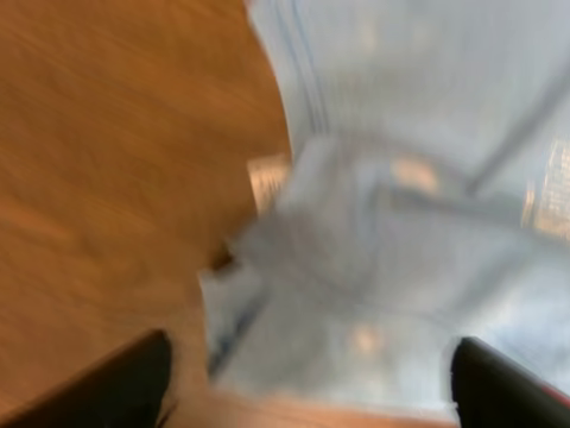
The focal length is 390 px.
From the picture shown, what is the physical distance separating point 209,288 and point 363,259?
88 mm

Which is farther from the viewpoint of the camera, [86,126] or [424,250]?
[86,126]

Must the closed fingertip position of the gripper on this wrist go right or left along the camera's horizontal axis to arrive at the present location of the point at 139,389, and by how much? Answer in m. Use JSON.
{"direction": "left", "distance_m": 0.035}

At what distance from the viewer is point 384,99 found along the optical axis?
19.0 cm

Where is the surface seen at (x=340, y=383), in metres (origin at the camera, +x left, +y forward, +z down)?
(-0.031, 0.211, 0.094)

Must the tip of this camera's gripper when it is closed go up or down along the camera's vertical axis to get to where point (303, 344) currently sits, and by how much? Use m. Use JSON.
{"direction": "down", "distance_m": 0.038}

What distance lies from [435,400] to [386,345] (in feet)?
0.131

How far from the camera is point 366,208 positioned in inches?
7.81

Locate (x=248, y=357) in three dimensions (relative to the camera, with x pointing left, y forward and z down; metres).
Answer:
(0.020, 0.219, 0.081)

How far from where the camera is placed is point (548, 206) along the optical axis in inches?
7.18

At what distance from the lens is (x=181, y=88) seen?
207 mm

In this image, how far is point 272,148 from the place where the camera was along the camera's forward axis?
20.4 centimetres

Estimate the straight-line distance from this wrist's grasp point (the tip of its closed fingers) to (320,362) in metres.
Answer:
0.128

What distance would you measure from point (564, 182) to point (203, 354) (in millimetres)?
215

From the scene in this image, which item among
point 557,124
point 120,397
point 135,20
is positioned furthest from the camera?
point 135,20

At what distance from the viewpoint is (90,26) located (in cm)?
21.0

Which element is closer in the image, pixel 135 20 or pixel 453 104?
pixel 453 104

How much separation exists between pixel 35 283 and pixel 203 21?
0.179m

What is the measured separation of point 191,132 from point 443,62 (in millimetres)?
133

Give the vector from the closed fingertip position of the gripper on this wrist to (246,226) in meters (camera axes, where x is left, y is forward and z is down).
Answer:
(0.027, 0.117, -0.027)

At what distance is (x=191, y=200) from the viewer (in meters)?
0.215

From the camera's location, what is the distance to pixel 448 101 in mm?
185

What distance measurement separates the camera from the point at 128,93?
21.2cm

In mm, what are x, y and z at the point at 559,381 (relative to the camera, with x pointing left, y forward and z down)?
(-145, 190, 88)

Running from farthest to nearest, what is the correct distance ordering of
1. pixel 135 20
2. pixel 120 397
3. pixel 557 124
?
pixel 135 20, pixel 557 124, pixel 120 397

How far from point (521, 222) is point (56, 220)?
0.254 metres

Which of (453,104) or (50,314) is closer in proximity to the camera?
(453,104)
